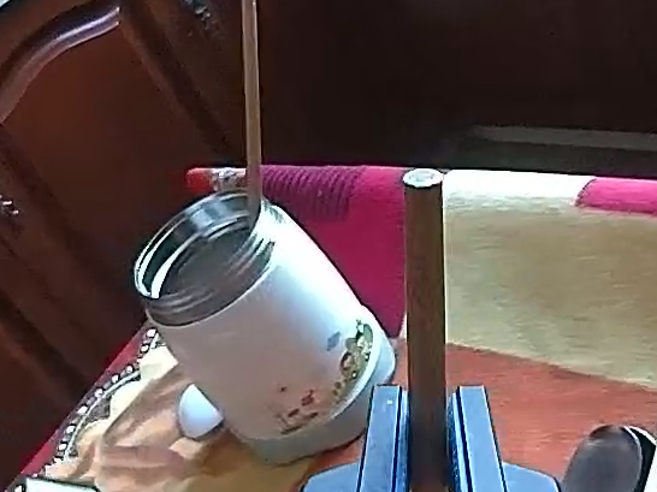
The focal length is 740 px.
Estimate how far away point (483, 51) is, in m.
1.288
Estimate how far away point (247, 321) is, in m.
0.346
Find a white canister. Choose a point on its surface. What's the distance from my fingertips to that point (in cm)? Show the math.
Where the fingertips would meet: pixel (416, 424), depth ~ 12.9 cm
White canister: pixel (247, 303), depth ~ 34.3 cm
Ahead = object depth - fingertip depth = 34.3 - 12.9 = 21.4 cm
Right of the fingertips ~ -7.8 cm
Down from the fingertips ~ 0.3 cm
Straight-line distance = sqrt(ahead**2 + right**2 + down**2) = sqrt(21.4**2 + (-7.8)**2 + 0.3**2) = 22.8 cm
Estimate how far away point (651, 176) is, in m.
1.177
